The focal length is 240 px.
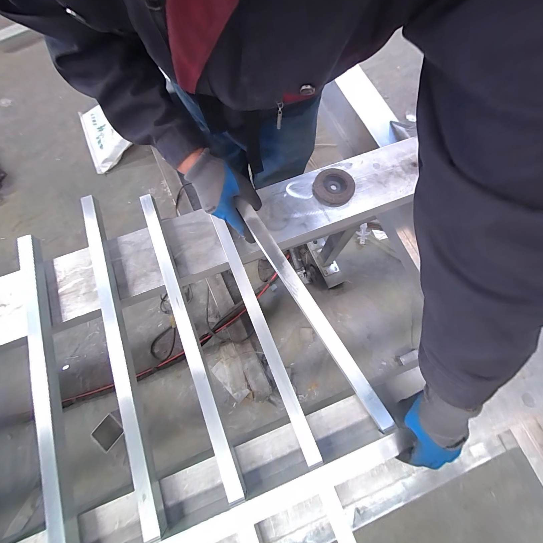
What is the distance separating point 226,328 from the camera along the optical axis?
1.089 meters

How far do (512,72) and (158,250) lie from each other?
53.2 cm

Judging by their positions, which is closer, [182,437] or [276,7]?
[276,7]

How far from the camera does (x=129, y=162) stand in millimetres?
1393

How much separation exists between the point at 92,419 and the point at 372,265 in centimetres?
148.0

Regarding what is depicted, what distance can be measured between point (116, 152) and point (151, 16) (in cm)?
149.7

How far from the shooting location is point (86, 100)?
1.544 meters

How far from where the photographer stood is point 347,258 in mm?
1230

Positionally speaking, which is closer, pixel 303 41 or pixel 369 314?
pixel 303 41

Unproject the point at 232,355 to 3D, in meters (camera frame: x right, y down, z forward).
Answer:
(-0.179, 0.387, 1.103)

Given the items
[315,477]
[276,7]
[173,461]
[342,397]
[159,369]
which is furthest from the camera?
[159,369]

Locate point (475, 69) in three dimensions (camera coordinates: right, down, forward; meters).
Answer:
(0.138, -0.137, 0.162)

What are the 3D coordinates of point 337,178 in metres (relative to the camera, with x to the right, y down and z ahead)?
(0.161, -0.225, 0.577)

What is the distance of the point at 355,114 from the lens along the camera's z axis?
72.6cm

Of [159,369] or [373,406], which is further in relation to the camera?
[159,369]

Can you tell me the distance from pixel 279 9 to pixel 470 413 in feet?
1.617

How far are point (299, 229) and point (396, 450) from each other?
1.461 feet

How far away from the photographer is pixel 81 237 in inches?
51.21

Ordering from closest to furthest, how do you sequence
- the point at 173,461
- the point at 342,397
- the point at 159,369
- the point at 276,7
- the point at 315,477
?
the point at 276,7 → the point at 315,477 → the point at 342,397 → the point at 173,461 → the point at 159,369

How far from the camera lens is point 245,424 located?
102.5cm

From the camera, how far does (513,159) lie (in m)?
0.177

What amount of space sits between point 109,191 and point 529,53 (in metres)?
1.630

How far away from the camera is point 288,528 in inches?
15.58
